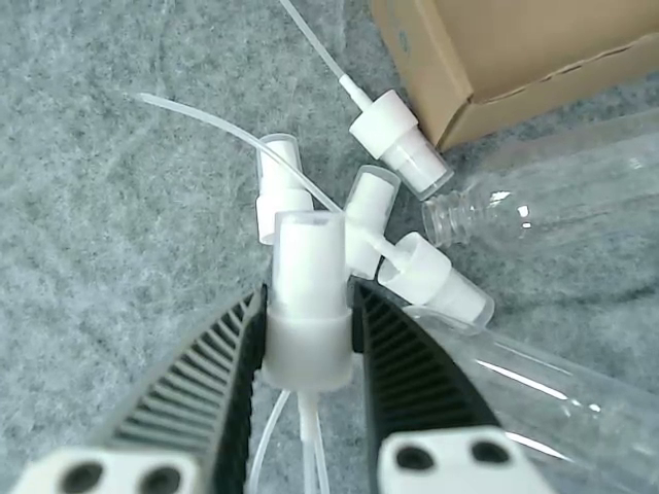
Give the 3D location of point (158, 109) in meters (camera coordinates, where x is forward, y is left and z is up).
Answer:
(0.189, 0.069, 0.058)

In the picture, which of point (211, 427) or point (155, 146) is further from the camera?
point (155, 146)

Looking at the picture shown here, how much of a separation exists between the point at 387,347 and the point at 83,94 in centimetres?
16.7

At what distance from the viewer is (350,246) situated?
0.160 metres

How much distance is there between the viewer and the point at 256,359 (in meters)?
0.118

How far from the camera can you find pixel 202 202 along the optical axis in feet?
0.607

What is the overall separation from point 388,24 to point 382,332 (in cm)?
11.7

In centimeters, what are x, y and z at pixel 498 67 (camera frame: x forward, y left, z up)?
(18.3, -6.7, 7.3)

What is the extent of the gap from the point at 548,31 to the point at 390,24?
66 mm

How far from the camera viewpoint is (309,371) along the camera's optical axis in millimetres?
124

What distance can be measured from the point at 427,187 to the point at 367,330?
0.236 feet

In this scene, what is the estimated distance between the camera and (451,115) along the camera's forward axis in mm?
144

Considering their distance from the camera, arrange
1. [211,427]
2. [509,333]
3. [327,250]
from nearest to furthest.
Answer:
[211,427] → [327,250] → [509,333]

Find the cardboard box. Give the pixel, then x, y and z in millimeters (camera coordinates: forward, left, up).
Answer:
[494,53], at (183, -65, 79)

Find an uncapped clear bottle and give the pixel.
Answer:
[546,197]

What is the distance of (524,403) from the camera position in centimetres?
16.9

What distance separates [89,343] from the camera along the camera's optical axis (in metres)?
0.183

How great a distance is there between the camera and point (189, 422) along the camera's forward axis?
85 mm

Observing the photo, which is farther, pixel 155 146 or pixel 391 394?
pixel 155 146
